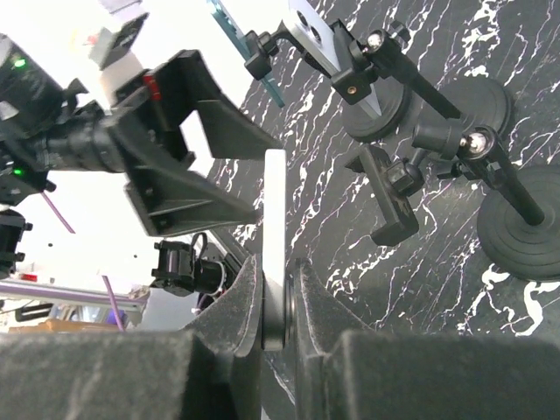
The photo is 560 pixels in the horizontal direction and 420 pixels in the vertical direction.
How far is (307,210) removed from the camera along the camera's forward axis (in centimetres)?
61.0

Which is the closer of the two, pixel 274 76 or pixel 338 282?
pixel 338 282

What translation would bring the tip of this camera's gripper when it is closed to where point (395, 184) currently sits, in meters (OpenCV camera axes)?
(0.079, -0.039, 0.109)

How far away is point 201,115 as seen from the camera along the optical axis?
0.347 metres

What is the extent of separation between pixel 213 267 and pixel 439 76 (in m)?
0.488

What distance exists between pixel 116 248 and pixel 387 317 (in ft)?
1.376

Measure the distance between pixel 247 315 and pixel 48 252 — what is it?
1.855 feet

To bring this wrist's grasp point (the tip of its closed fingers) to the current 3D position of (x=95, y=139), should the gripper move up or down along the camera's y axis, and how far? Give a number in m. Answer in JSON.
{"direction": "up", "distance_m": 0.076}

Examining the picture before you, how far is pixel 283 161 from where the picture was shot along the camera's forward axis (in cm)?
13.1

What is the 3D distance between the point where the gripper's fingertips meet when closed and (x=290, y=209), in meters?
0.495

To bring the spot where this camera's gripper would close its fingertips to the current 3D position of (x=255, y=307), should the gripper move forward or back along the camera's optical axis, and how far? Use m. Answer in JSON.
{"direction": "back", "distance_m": 0.056}

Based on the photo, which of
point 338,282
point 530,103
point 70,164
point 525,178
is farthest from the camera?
point 338,282

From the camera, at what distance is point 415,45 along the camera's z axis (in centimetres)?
53.6

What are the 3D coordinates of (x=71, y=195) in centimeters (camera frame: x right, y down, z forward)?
(-46.1, -3.2, 83.8)

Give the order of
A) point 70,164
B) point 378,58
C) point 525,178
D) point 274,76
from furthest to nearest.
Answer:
point 274,76 > point 525,178 > point 378,58 > point 70,164

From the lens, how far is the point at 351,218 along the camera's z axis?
537 mm

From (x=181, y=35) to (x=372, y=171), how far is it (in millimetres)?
698

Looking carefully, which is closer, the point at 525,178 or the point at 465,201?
the point at 525,178

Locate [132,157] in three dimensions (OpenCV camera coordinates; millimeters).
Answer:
(-101, -36, 261)

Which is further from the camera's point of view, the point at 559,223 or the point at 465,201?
the point at 465,201

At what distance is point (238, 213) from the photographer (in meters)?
0.284

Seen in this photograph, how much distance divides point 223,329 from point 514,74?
46.9 cm

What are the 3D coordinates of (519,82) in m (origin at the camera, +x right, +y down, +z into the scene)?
(0.263, -0.140, 0.409)

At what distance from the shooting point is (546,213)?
0.343 metres

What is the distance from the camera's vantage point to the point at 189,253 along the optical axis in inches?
26.02

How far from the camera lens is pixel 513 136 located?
39.8 centimetres

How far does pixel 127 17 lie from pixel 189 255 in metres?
0.464
